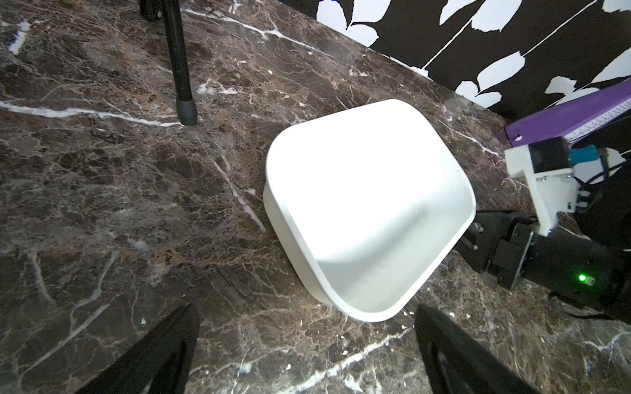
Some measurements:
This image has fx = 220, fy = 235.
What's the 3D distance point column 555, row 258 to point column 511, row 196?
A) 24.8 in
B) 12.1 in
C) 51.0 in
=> B
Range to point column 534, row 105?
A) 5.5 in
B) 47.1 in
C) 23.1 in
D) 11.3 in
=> C
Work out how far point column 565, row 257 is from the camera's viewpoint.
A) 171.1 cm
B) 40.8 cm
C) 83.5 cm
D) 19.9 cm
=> D
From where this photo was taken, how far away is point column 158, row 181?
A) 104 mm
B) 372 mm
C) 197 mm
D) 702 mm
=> C
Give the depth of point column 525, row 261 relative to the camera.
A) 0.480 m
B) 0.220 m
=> B
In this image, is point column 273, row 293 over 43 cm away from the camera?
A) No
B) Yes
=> A
